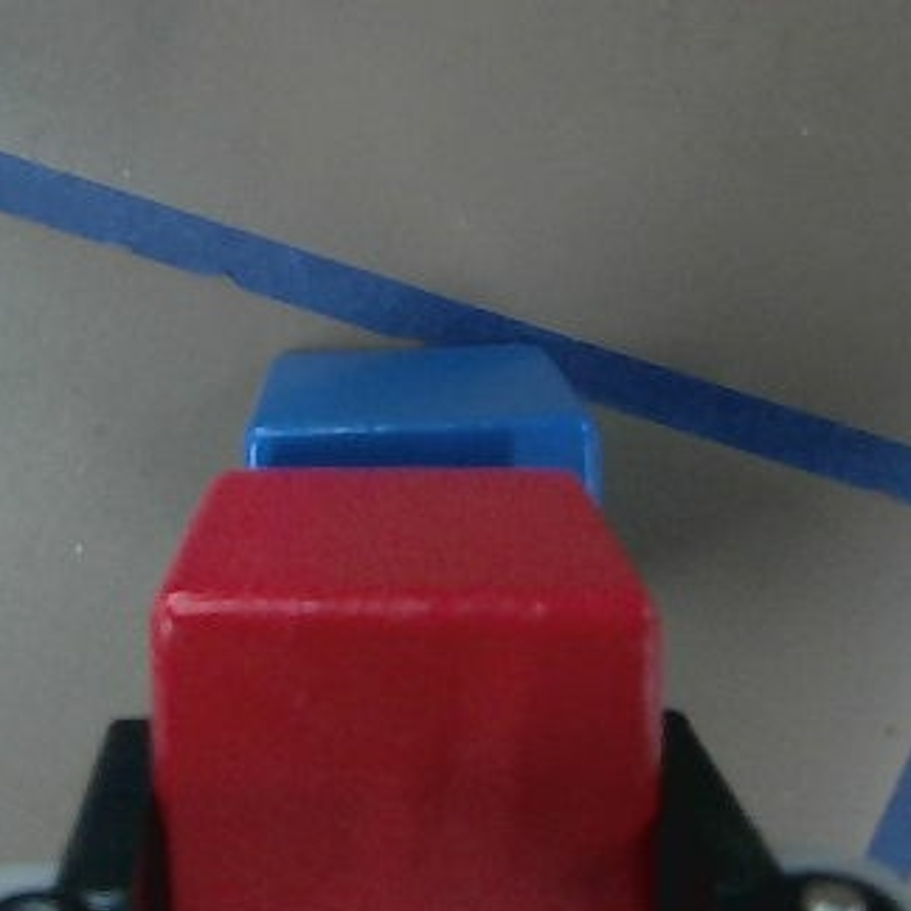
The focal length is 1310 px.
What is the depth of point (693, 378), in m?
0.228
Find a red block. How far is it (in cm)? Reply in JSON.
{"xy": [406, 659], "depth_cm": 13.1}
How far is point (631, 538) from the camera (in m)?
0.234
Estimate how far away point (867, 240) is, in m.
0.223
